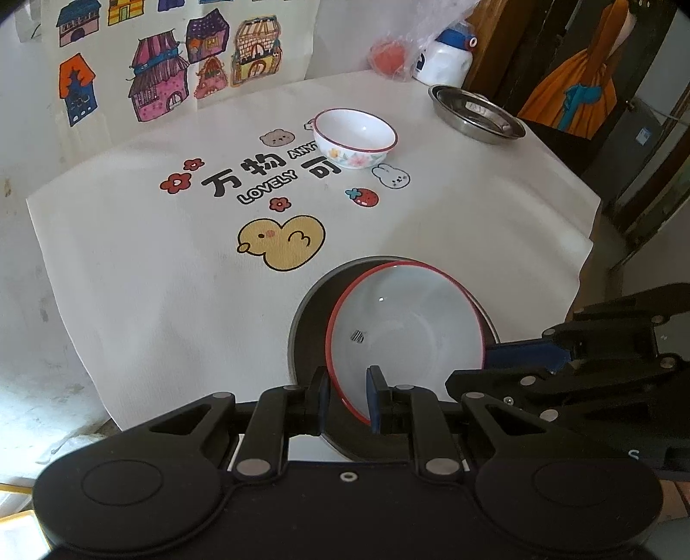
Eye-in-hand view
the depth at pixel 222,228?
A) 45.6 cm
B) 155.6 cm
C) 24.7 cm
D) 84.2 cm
C)
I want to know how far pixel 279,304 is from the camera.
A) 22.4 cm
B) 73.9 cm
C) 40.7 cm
A)
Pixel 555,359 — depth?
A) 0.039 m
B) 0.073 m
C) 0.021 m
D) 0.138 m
D)
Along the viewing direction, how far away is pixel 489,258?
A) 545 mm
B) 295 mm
B)
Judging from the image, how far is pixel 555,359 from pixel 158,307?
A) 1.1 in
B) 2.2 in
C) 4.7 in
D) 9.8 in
D)
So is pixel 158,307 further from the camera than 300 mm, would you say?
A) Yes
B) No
B)
